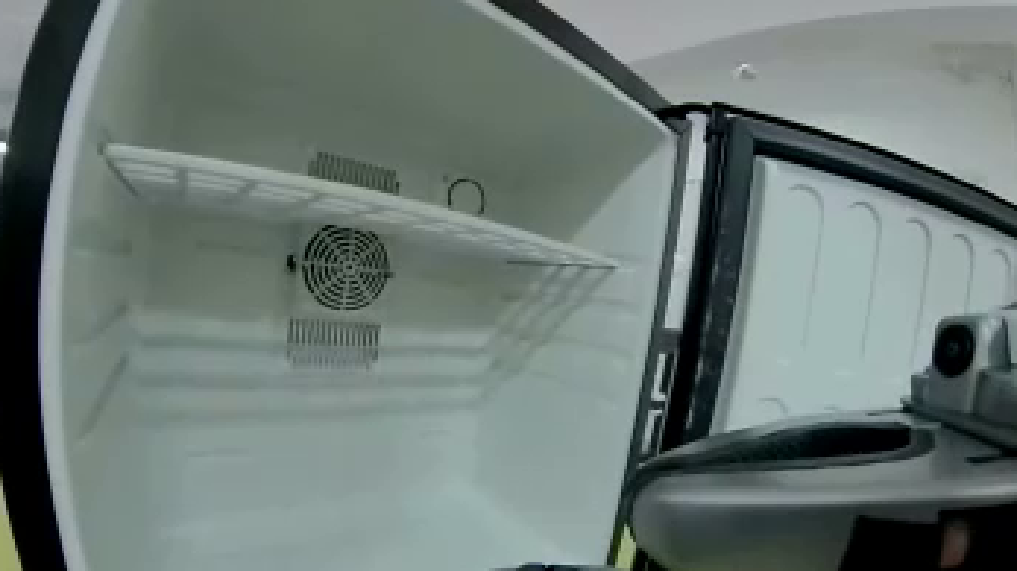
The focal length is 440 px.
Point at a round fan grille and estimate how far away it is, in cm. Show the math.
Position in the image: (338, 267)
Opposite edges: (303, 267), (391, 267)
Apparent size = 391 - 303 = 88 px
Physical size ~ 7.7 cm
Depth = focal length * physical size / apparent size = 440 * 7.7 / 88 = 38.5 cm
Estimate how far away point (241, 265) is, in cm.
30.7
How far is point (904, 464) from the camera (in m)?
0.09
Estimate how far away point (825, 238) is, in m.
0.32
